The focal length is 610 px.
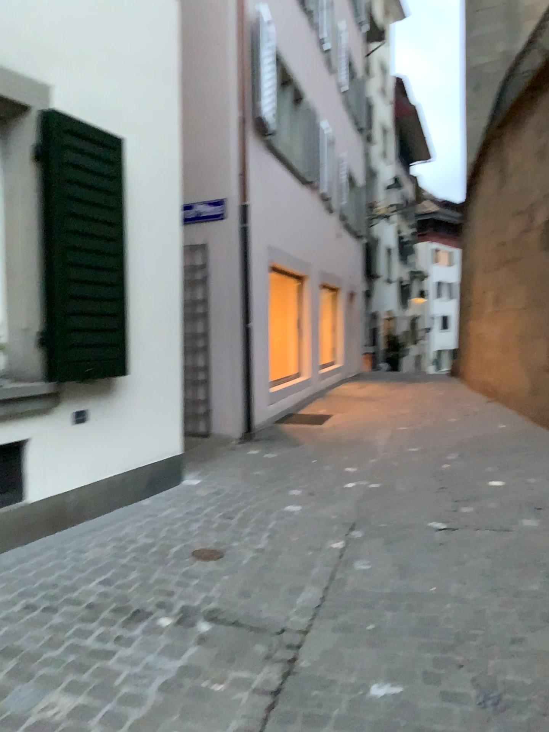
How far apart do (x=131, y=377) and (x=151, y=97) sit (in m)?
2.09

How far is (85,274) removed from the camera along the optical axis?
374 centimetres

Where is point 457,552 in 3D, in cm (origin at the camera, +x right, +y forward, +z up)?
(102, 337, -107)

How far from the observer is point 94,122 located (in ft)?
12.8

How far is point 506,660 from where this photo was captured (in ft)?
7.50

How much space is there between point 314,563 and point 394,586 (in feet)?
1.61

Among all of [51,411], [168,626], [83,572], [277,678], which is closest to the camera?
[277,678]

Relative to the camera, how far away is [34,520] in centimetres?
351

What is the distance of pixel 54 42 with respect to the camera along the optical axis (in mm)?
3584

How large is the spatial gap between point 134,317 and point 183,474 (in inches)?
55.4

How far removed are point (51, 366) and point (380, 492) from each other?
2547 mm

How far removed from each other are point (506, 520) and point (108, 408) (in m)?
2.68

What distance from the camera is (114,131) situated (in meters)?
4.11

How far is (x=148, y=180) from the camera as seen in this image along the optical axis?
14.6 ft

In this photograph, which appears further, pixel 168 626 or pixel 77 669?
pixel 168 626

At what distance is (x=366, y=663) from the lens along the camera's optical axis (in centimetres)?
233

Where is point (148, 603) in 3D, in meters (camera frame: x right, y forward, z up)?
(-0.57, 2.78, -1.12)

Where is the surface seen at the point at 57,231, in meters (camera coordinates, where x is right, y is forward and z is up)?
(-1.24, 3.49, 0.73)

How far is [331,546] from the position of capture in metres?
3.55

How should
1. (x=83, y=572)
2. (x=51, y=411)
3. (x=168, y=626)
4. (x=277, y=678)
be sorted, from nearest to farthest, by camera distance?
(x=277, y=678), (x=168, y=626), (x=83, y=572), (x=51, y=411)

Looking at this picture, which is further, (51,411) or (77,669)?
(51,411)

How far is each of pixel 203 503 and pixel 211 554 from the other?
919 millimetres

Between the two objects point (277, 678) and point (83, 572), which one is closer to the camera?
point (277, 678)
